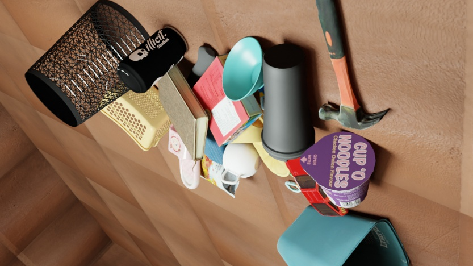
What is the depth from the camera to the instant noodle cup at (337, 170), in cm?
99.5
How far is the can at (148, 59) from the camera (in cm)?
110.8
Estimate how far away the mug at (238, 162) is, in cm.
122.8
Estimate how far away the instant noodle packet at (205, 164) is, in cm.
141.3
